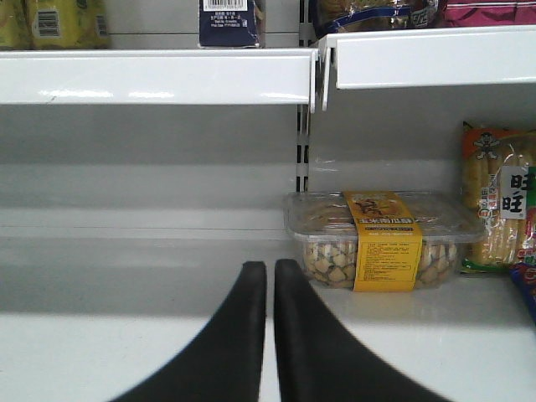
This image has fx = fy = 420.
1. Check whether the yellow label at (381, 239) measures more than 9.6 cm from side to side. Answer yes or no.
No.
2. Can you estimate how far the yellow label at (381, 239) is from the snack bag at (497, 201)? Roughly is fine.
19 cm.
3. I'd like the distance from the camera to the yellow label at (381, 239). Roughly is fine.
48 cm.
